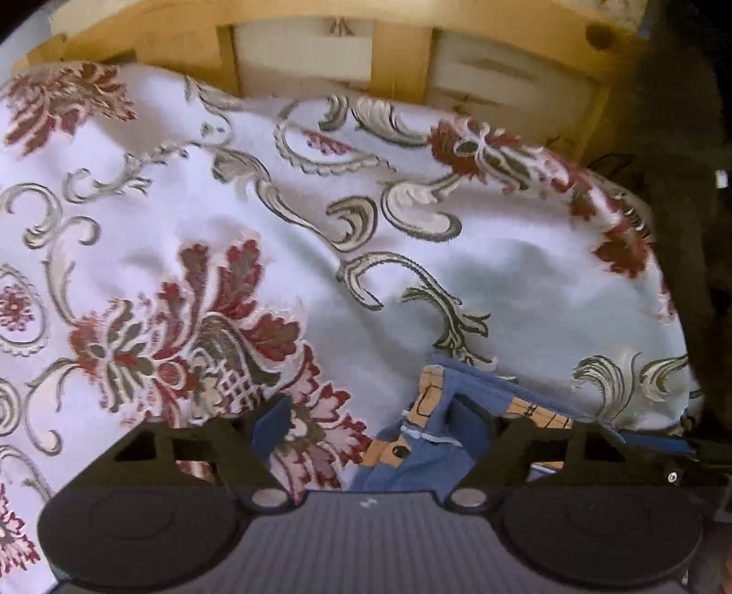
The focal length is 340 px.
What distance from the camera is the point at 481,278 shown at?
0.160 m

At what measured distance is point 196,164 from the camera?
0.191m

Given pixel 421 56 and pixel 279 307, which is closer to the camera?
pixel 279 307

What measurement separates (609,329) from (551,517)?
14.0cm

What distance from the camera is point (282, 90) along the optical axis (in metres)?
0.280

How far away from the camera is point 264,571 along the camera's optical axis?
0.039 metres

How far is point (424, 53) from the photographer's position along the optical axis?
0.701ft

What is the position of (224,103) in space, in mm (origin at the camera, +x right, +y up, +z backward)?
(-116, 170, -212)

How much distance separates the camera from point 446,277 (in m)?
0.158

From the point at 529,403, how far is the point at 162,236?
229 millimetres

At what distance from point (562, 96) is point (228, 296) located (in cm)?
31.5

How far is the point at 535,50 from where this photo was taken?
0.614 ft

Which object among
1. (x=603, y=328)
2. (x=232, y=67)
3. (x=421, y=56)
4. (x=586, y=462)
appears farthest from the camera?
(x=232, y=67)

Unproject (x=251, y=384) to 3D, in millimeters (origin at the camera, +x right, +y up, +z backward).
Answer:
(-60, -34, -161)

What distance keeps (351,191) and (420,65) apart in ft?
0.532

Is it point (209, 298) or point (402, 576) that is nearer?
point (402, 576)

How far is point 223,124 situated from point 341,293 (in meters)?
0.171

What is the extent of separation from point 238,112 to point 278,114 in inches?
1.32

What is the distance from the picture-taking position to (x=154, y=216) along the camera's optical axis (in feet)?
0.607

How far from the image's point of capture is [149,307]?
0.551ft

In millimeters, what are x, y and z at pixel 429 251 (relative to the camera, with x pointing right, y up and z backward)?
(28, 30, -154)

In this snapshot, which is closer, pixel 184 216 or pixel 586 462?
pixel 586 462

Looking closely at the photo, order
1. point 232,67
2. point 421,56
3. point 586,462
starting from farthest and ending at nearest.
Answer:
point 232,67 > point 421,56 > point 586,462
